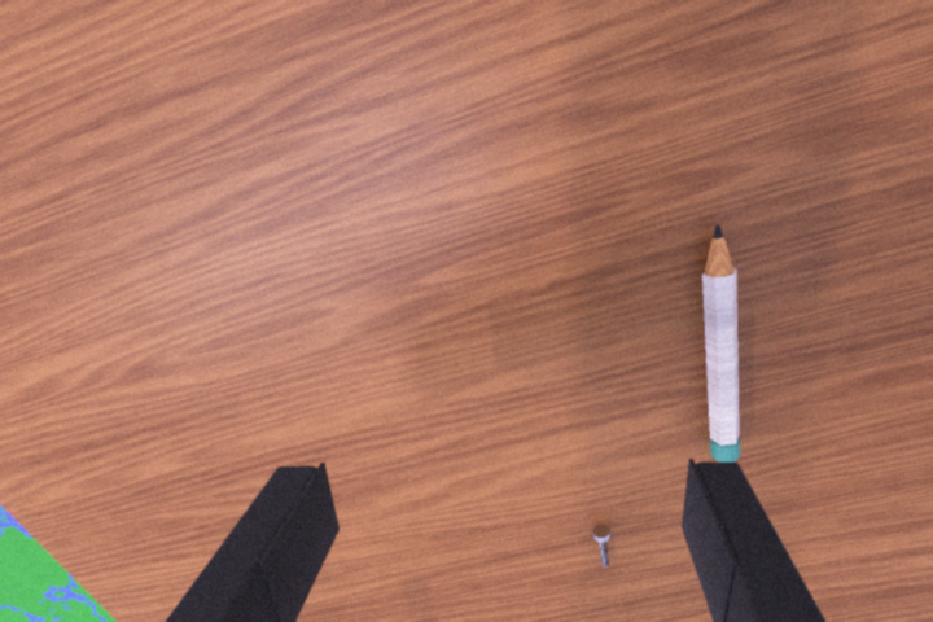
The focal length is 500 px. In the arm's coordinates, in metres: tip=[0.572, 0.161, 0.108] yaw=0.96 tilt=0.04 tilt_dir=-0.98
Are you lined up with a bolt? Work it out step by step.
Bolt: at (603, 535)
Going straight down, the gripper lands at: (519, 376)
Error right in the image ≈ 0.032 m
Error up in the image ≈ -0.072 m
Image right, in the arm's axes = (cos(yaw), sin(yaw)) = (cos(0.96), sin(0.96)) = (0.574, 0.819)
Image up, in the arm's axes = (-sin(yaw), cos(yaw)) = (-0.819, 0.574)
Move = error right × image right + error up × image up = 0.032 × (0.574, 0.819) + (-0.072) × (-0.819, 0.574) = (0.077, -0.015) m
Target = tip + move = (0.572, 0.161) + (0.077, -0.015) = (0.649, 0.146) m
Length of the move = √(0.077² + (-0.015)²) = 0.078 m
Lined up (within 0.02 m)? 0.078 ≥ 0.02, so no
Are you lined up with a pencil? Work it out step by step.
Pencil: at (722, 350)
Going straight down, the gripper lands at: (519, 376)
Error right in the image ≈ 0.067 m
Error up in the image ≈ 0.015 m
Image right, in the arm's axes = (cos(yaw), sin(yaw)) = (cos(0.96), sin(0.96)) = (0.574, 0.819)
Image up, in the arm's axes = (-sin(yaw), cos(yaw)) = (-0.819, 0.574)
Move = error right × image right + error up × image up = 0.067 × (0.574, 0.819) + 0.015 × (-0.819, 0.574) = (0.026, 0.063) m
Target = tip + move = (0.572, 0.161) + (0.026, 0.063) = (0.598, 0.224) m
Length of the move = √(0.026² + 0.063²) = 0.068 m
Lined up (within 0.02 m)? 0.068 ≥ 0.02, so no
